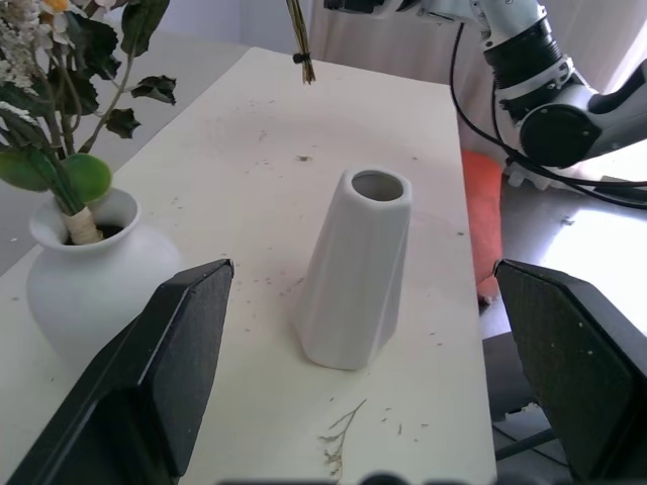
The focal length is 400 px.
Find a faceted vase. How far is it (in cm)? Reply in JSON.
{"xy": [357, 273], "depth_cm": 23.0}
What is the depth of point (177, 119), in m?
0.53
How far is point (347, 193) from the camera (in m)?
0.21
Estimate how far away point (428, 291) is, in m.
0.35
